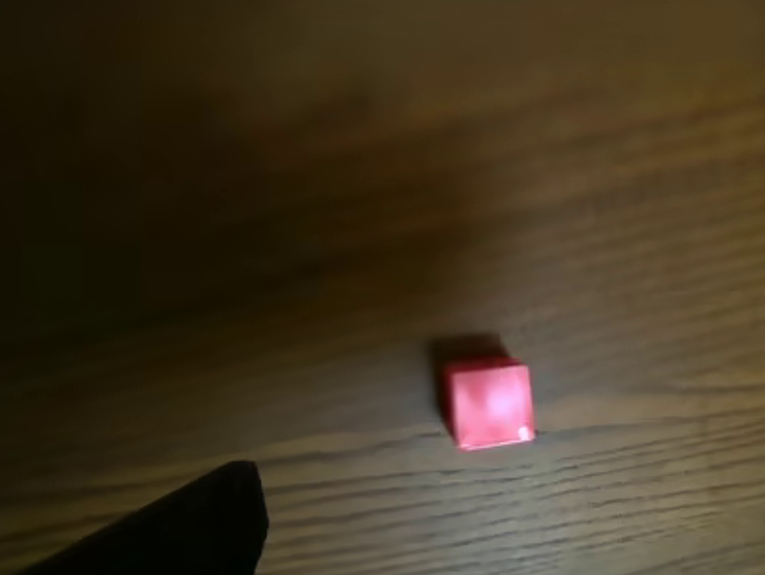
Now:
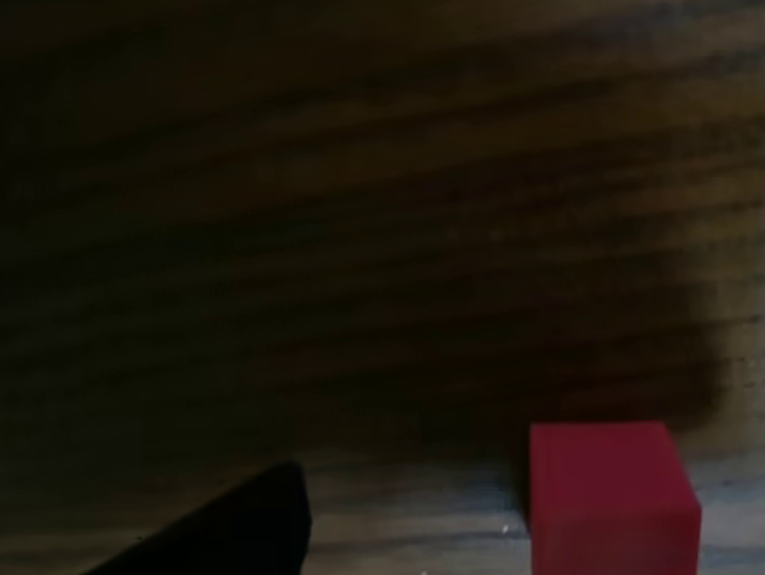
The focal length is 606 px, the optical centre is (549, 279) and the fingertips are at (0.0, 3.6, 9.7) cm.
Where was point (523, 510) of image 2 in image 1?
[443, 418]
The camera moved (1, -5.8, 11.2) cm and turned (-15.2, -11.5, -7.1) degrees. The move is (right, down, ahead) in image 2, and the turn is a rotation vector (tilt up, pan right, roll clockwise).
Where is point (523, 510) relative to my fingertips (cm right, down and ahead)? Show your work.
In image 1: (443, 418)
Lens distortion: small
With the camera's turn undone = (443, 418) rotated by (15.2, 11.5, 7.1) degrees = (561, 248)
Parallax in y = 248 - 510 = -262 px
Pixels from centre = 248 - 279 = -31 px
Depth = (focal length × move down - pixels from centre × move ahead) / parallax = (606 × (-5.8) - (-31) × 11.2) / (-262) = (-3514.8 - (-347.2)) / (-262) = -3167.6 / (-262) = 12.1 cm
Right of the camera = (x - centre x) × depth / focal length = (523 - 549) × 12.1 / 606 = -0.5 cm
Down from the camera = (y - centre y) × depth / focal length = (510 - 279) × 12.1 / 606 = 4.6 cm
Offset = (right, down, depth) - fingertips = (-0.5, 4.6, 12.1) - (0.0, 3.6, 9.7) = (-0.5, 1.0, 2.4) cm
Would closing now pinch that exact spot? no
